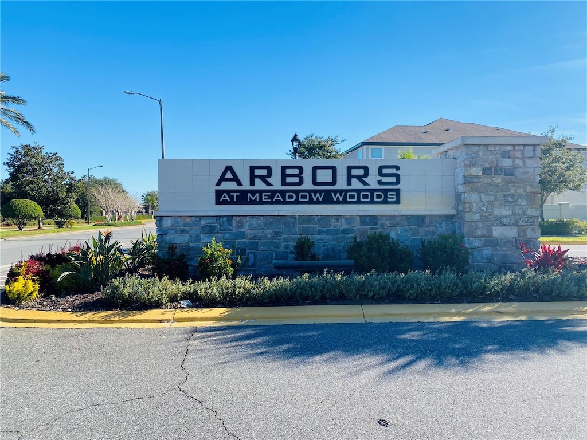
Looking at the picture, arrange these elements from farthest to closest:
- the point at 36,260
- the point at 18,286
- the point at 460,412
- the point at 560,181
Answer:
1. the point at 560,181
2. the point at 36,260
3. the point at 18,286
4. the point at 460,412

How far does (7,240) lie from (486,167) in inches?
1045

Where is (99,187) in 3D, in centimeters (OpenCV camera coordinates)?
(-2708, -452, 5506)

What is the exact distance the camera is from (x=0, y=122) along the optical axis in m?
21.2

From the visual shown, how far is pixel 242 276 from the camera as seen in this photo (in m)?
8.63

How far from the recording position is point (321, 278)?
7.56m

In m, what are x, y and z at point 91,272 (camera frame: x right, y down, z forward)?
(-3.89, 1.01, 7.60)

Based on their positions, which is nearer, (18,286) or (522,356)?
(522,356)

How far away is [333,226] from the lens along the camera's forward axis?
9.75 meters

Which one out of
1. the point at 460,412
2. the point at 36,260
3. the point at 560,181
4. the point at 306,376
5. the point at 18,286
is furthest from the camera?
the point at 560,181

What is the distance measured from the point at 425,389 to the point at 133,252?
23.9 ft

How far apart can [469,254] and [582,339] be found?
11.7 ft

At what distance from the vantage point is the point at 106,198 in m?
52.5

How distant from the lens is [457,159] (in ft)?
32.0

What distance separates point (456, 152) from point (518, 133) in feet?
98.1

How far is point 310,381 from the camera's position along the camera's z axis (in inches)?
163

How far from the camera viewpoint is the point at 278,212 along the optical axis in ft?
31.4

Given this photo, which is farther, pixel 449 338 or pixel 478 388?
pixel 449 338

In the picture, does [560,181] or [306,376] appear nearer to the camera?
[306,376]

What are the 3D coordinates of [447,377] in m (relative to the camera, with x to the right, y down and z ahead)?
(1.64, 1.67, 4.19)

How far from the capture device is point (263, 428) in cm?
328

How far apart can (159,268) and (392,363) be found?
569 centimetres

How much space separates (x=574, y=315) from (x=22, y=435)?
7616 mm
